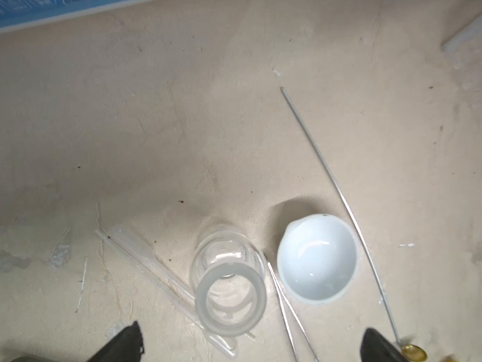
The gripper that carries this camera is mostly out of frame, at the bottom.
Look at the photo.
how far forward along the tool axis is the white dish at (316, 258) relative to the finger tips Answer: 90 mm
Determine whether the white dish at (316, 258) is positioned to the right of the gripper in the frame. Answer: Yes
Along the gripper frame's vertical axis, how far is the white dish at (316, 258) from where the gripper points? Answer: Down: 32 mm
